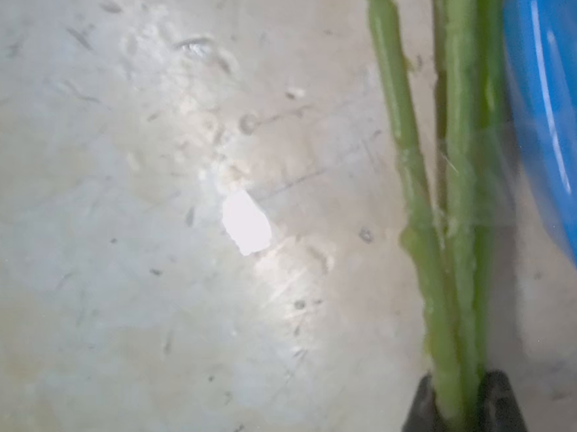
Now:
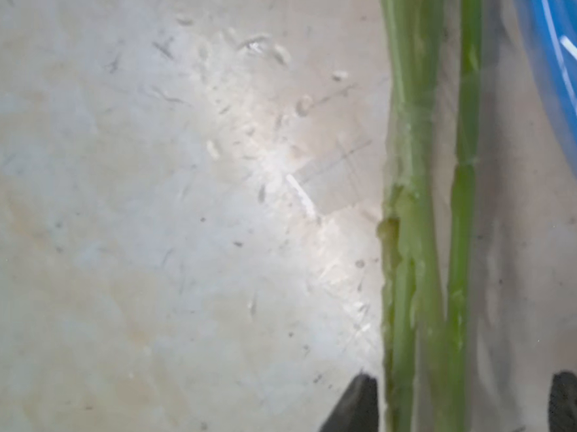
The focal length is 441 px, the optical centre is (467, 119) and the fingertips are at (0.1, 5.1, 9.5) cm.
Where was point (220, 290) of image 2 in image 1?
[128, 323]
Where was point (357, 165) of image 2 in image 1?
[306, 195]
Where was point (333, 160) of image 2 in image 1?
[279, 187]
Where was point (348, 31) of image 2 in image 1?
[309, 45]
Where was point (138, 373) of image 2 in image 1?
[15, 414]
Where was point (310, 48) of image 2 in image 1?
[262, 58]
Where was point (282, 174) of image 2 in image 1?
[217, 197]
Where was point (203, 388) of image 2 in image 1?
out of view
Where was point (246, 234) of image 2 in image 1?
[166, 262]
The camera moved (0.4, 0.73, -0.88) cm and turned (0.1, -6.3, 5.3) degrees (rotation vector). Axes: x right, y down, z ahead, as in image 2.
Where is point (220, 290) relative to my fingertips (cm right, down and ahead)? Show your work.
Same point in image 1: (128, 323)
Lens distortion: small
Without the rotation = (128, 323) rotated by (-0.1, 6.3, -5.3) degrees = (217, 336)
Parallax in y = 336 − 290 = 46 px
Pixels from centre = 336 − 119 = 217 px
Depth = (focal length × move down − pixels from centre × move ahead) ÷ parallax = (441 × 0.73 − 217 × (-0.88)) ÷ 46 = (321.93 − (-190.96)) ÷ 46 = 512.89 ÷ 46 = 11.1 cm
Right of the camera ≈ -6.2 cm
Down from the camera ≈ 4.1 cm
Offset = (right, down, depth) − fingertips = (-6.2, 4.1, 11.1) − (0.1, 5.1, 9.5) = (-6.3, -1.0, 1.6) cm
Between the fingers? no
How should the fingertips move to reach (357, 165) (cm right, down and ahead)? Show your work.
Same point in image 1: (306, 195)
Lens distortion: small
Without the rotation = (306, 195) rotated by (-0.1, 6.3, -5.3) degrees = (366, 205)
Parallax in y = 205 − 165 = 40 px
Pixels from centre = 205 − 119 = 86 px
Depth = (focal length × move down − pixels from centre × move ahead) ÷ parallax = (441 × 0.73 − 86 × (-0.88)) ÷ 40 = (321.93 − (-75.68)) ÷ 40 = 397.61 ÷ 40 = 9.9 cm
Right of the camera = (x − centre x) × depth ÷ focal length = (357 − 467) × 9.9 ÷ 441 = -2.5 cm
Down from the camera = (y − centre y) × depth ÷ focal length = (165 − 119) × 9.9 ÷ 441 = 1.0 cm
Offset = (right, down, depth) − fingertips = (-2.5, 1.0, 9.9) − (0.1, 5.1, 9.5) = (-2.6, -4.1, 0.4) cm
Between the fingers? no
